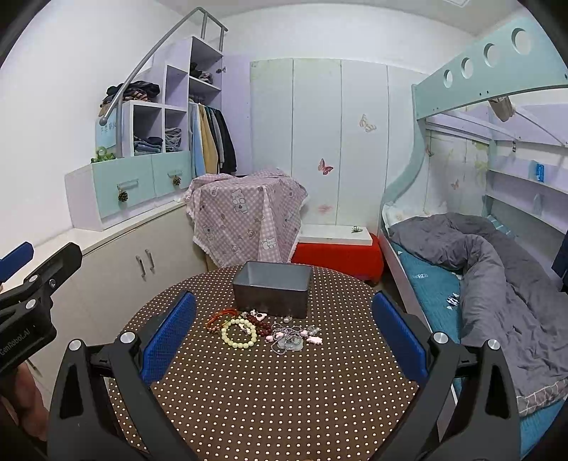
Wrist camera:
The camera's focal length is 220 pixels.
In the real world, how wide is the open grey metal box near (272, 289) (cm)? Round it. Reply in plain English.
Answer: Just about 14 centimeters.
Say the depth of the red box near (337, 257). Use cm. Round it. Reply in plain English.
Answer: I'd estimate 157 centimeters.
What's the straight distance from the open grey metal box near (272, 289) over to the stand near (245, 213) (cm)? Round it. Reply in plain English.
Answer: Close to 83 centimeters.
Roughly how far is the brown polka-dot cloth near (284, 397) from the red box near (337, 257) in the actual scene (cm)? Round it. Reply in plain English.
Answer: That's roughly 139 centimeters.
